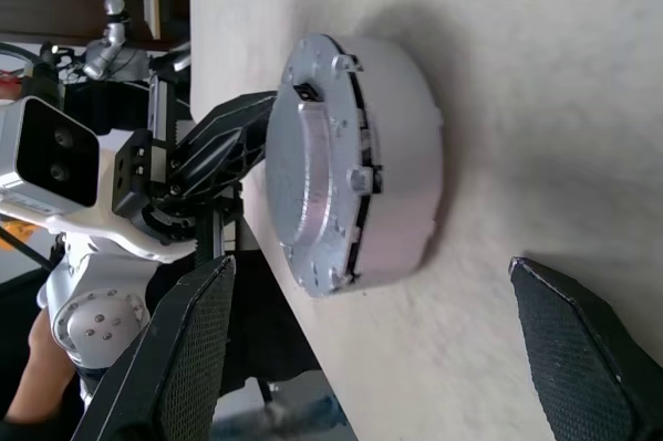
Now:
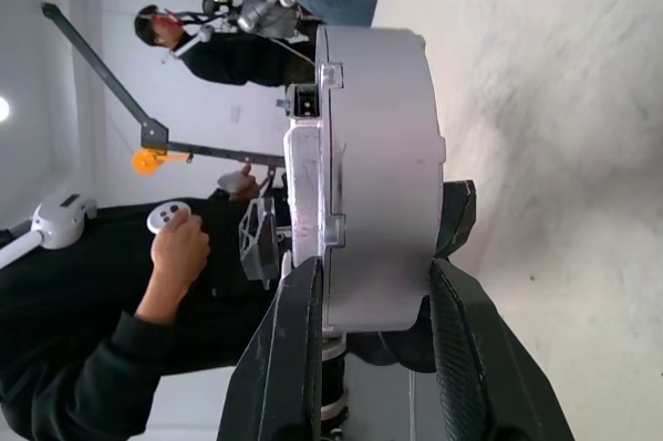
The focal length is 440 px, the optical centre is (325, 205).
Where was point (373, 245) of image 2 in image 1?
moved
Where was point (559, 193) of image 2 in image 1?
hidden
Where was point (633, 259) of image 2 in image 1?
hidden
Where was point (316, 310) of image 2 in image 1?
on the gripper
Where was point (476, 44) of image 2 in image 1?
[239, 47]
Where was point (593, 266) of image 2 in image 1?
hidden
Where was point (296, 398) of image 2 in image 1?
on the gripper
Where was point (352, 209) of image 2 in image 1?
moved
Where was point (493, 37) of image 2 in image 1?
[247, 37]
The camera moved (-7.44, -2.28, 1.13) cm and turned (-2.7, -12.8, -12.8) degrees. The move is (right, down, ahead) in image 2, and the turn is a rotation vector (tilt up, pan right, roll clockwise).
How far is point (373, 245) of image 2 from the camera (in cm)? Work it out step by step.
Same point in image 1: it moved, so can't triangulate
Depth by eye ≈ 9.5 cm
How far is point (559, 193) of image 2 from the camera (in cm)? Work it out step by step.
Same point in image 1: hidden, so can't triangulate
Depth by eye ≈ 23.3 cm
